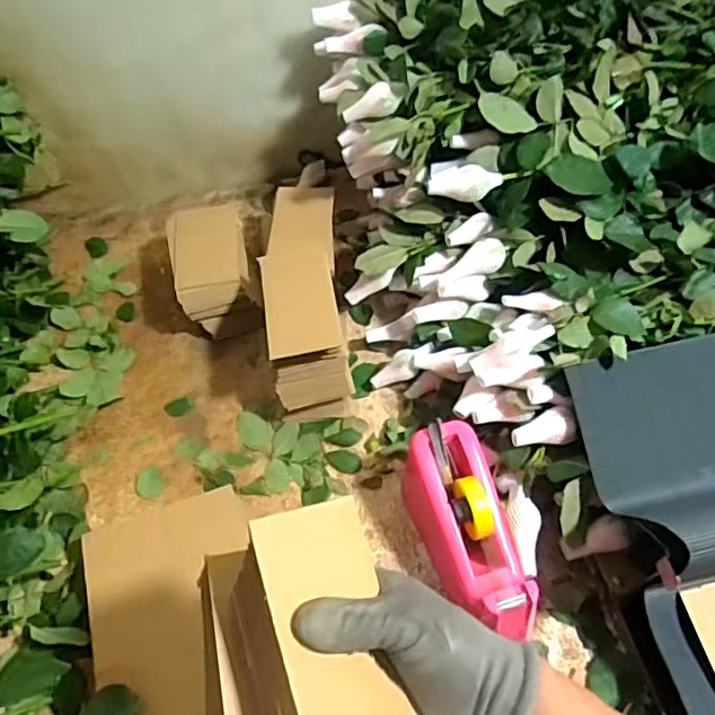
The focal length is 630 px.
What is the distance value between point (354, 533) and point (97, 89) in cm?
74.4

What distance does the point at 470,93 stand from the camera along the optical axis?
0.739 metres

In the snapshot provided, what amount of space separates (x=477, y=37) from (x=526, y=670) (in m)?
0.704

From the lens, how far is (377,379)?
0.758 m

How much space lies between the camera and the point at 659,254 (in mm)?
679

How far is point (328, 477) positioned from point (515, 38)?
1.875 ft

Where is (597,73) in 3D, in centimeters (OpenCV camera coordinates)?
(28.7, -34.0, 75.5)

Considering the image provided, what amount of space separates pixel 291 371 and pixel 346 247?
28.5cm

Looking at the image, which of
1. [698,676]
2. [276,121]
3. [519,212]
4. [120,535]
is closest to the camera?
[698,676]

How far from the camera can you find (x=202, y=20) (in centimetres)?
83.5

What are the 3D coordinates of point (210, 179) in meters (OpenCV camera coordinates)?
(-0.227, -0.275, 0.973)

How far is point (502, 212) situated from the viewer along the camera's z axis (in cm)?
71.0

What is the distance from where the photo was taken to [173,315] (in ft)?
2.793

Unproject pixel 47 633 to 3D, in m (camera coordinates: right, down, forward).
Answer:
(-0.295, 0.263, 0.601)

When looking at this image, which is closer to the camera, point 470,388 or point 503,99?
point 470,388

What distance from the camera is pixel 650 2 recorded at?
0.801 meters

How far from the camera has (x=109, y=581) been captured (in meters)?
0.606

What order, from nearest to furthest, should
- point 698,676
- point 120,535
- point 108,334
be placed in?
1. point 698,676
2. point 120,535
3. point 108,334

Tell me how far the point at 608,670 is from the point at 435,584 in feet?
0.567

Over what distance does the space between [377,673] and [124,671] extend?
32.4cm

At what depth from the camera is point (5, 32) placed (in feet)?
2.551

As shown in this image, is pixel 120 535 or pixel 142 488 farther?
pixel 142 488

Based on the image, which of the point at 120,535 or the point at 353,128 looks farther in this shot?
the point at 353,128
